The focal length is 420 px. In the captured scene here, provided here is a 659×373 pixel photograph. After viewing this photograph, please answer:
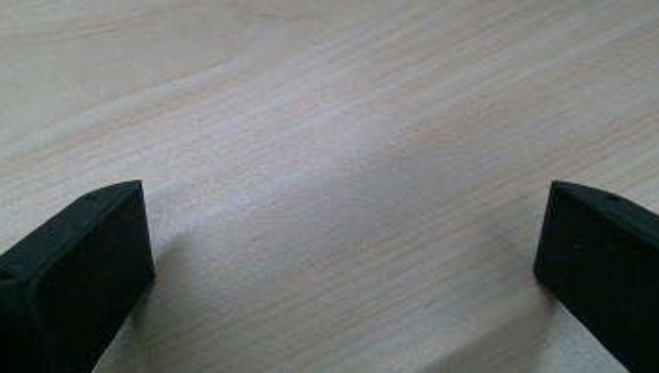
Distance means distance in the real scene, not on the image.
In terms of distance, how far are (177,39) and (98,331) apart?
12.9 centimetres

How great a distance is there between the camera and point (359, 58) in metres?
0.168

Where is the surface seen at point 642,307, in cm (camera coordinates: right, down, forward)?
(5.5, 2.1, 7.7)

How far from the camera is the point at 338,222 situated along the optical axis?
5.33 inches

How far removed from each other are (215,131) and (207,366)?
0.079 metres

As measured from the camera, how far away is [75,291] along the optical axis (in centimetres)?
7.0

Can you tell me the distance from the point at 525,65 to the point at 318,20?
8.7 centimetres

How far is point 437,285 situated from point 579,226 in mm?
48

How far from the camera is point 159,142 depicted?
0.477 feet

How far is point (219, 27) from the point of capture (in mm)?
172

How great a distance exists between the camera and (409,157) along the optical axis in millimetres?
148

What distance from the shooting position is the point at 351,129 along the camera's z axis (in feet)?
0.499

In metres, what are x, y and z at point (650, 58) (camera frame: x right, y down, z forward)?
(0.132, -0.053, 0.176)

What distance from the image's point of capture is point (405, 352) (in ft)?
0.389

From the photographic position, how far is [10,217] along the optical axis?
0.130 meters

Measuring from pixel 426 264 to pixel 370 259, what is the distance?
0.017 meters

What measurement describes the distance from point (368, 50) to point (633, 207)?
113 mm

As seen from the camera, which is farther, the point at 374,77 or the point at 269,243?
the point at 374,77

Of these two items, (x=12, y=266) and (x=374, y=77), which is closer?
(x=12, y=266)

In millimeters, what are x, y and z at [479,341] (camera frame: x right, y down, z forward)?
(43, 44, 121)

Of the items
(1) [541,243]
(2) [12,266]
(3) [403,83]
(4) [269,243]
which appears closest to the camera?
(2) [12,266]

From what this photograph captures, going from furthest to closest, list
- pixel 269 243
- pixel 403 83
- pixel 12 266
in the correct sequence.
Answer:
1. pixel 403 83
2. pixel 269 243
3. pixel 12 266
